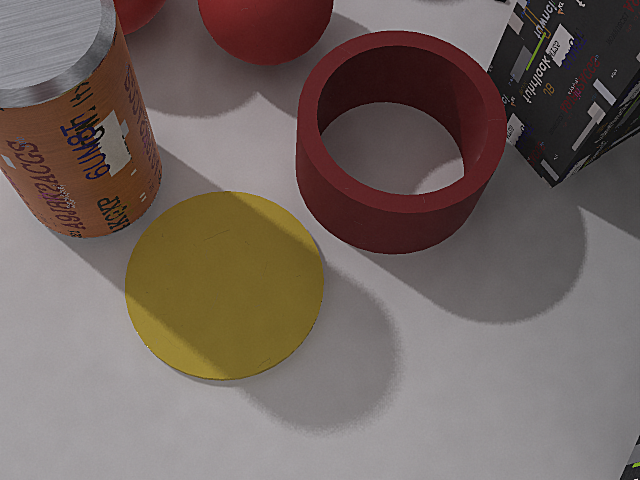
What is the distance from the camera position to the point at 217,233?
1.190 feet

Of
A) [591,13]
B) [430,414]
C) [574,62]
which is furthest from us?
[430,414]

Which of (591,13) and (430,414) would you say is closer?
(591,13)

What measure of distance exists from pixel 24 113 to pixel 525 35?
8.27 inches

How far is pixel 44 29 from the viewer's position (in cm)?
26.0

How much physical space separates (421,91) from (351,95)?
0.035 m

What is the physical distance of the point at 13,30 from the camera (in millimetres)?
260

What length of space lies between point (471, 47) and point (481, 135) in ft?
0.274

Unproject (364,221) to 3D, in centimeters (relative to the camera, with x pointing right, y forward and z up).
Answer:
(1.9, 33.8, 0.8)

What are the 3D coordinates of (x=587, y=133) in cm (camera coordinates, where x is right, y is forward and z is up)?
(11.6, 33.6, 4.6)

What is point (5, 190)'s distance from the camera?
370 mm

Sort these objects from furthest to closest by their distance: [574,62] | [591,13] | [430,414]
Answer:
1. [430,414]
2. [574,62]
3. [591,13]

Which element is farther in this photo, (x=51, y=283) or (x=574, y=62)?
(x=51, y=283)

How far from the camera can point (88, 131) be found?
282 millimetres

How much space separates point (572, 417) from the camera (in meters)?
0.342

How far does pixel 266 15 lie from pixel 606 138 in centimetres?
16.8

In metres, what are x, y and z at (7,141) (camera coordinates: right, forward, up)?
(-0.112, 0.276, 0.035)

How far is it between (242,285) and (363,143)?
0.097 m

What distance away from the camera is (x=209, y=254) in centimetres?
35.9

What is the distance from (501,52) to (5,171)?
0.225 metres

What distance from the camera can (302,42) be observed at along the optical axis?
0.372 m

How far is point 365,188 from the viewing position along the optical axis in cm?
32.6
